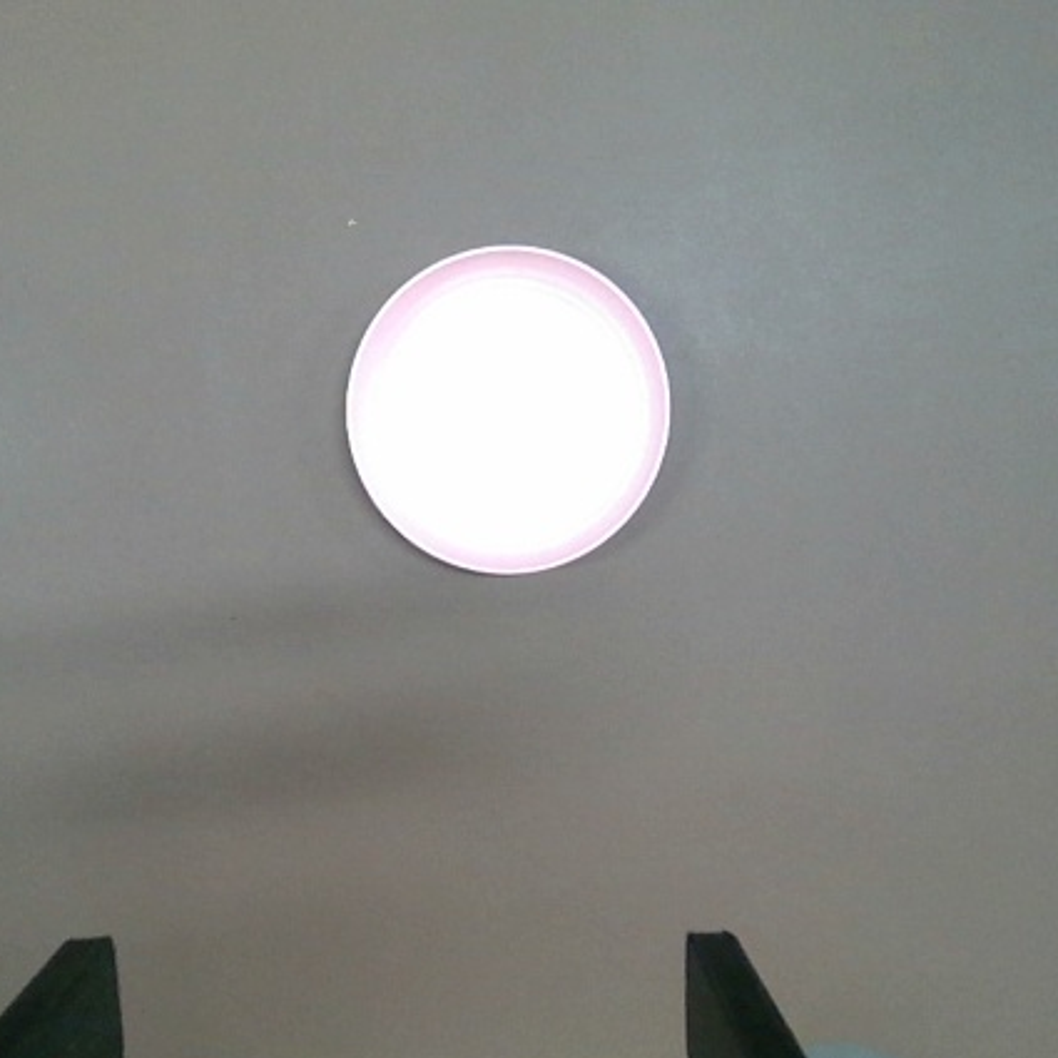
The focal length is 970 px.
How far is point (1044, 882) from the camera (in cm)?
66.2
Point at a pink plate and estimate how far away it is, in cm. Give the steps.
Location: (509, 411)
Edges: (509, 247), (509, 573)
Size in pixels = 573 - 247 = 326 px
True size ≈ 19.8 cm
Depth = focal length × true size / size in pixels = 970 × 19.8 / 326 = 58.9 cm
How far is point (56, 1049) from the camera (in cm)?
12.6
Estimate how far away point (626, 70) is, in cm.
57.6
